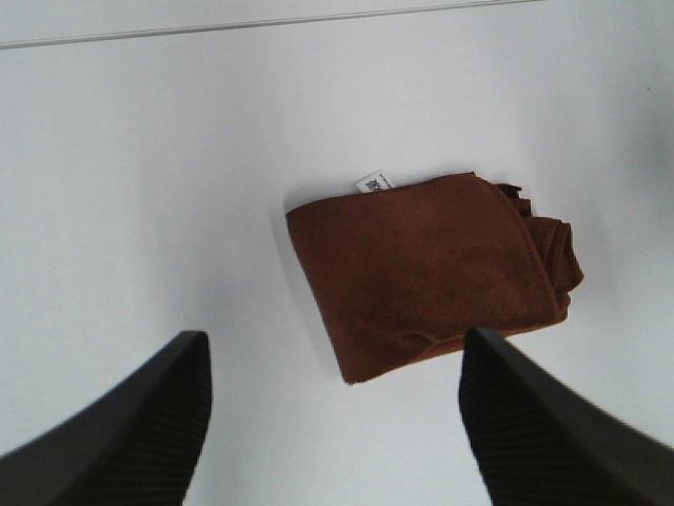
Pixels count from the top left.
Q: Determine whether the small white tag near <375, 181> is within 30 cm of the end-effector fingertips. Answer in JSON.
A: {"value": true}
